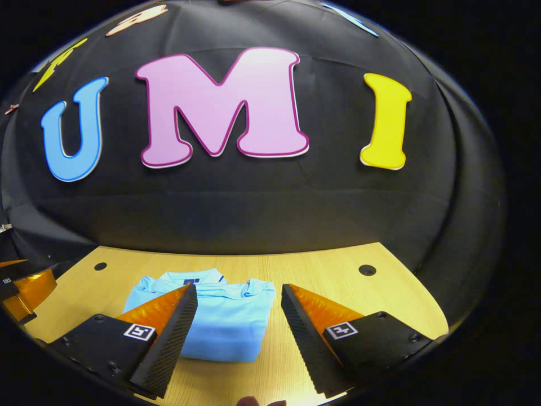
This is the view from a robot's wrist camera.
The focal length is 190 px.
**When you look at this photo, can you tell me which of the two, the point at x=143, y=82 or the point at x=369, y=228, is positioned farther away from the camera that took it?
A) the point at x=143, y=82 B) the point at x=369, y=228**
B

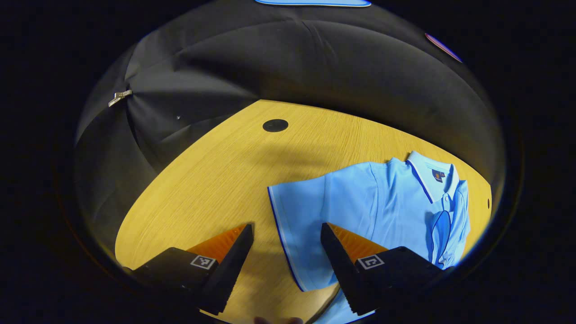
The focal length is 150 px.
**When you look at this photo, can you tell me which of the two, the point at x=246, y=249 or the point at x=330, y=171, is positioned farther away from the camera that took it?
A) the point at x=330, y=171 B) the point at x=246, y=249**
A

